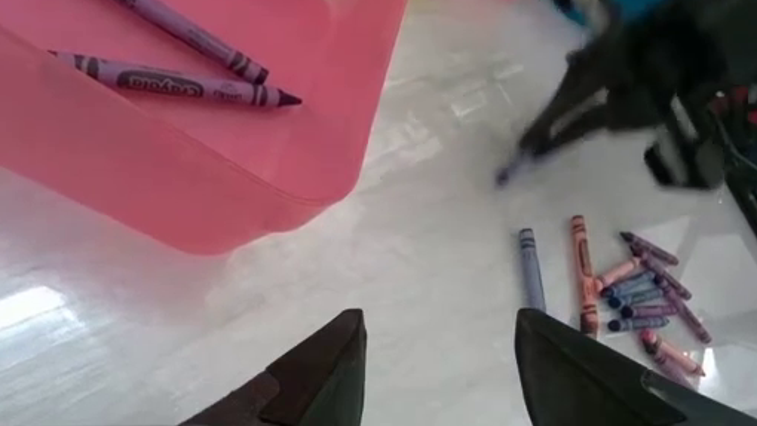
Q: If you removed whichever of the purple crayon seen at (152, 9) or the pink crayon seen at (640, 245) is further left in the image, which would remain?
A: the pink crayon
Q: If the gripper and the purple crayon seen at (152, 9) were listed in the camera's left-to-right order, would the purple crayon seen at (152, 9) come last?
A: no
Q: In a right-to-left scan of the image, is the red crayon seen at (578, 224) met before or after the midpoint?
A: before
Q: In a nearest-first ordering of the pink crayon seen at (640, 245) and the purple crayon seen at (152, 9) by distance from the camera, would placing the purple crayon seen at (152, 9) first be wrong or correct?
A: correct
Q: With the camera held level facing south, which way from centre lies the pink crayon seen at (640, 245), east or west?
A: west
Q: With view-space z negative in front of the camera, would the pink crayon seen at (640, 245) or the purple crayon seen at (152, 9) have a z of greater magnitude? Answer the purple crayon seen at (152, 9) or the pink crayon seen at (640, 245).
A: the pink crayon
